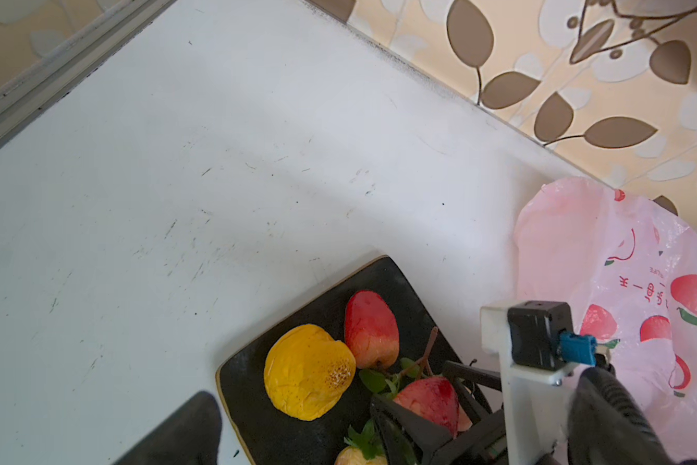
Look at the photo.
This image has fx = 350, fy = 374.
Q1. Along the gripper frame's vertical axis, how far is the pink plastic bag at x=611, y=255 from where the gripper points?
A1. The gripper's vertical error to the pink plastic bag at x=611, y=255, expressed in its own frame, is 155 mm down.

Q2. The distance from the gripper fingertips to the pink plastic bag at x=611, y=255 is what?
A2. The pink plastic bag at x=611, y=255 lies roughly 442 mm from the fingertips.

